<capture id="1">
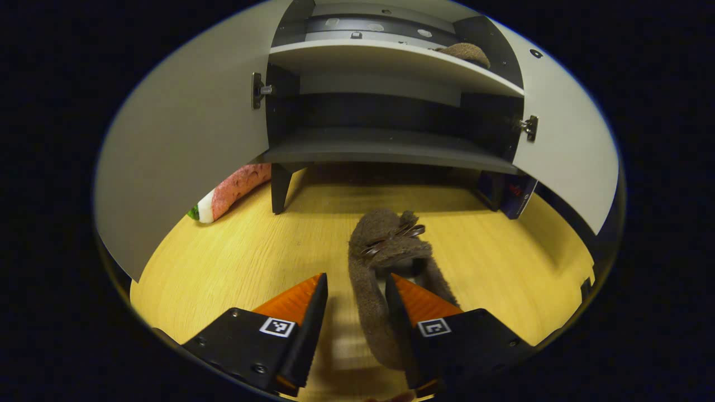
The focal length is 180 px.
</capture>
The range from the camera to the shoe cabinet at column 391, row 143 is thirty-one centimetres.
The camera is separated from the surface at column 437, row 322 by six centimetres.
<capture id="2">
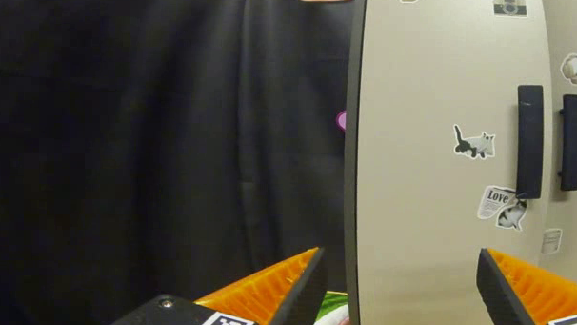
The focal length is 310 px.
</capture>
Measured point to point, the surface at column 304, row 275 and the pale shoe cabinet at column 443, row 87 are thirty centimetres apart.
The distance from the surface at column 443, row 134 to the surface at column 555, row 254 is twenty-eight centimetres.
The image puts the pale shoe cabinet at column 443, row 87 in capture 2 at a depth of thirty-one centimetres.
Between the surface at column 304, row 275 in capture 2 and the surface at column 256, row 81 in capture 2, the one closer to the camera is the surface at column 304, row 275 in capture 2.
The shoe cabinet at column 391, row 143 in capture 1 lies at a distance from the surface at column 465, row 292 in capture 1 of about thirty centimetres.
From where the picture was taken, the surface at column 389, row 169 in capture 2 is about thirty-six centimetres away.
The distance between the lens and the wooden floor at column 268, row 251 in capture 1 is twenty-four centimetres.
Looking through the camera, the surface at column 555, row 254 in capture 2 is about thirty centimetres away.
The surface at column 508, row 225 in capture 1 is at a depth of twenty-nine centimetres.
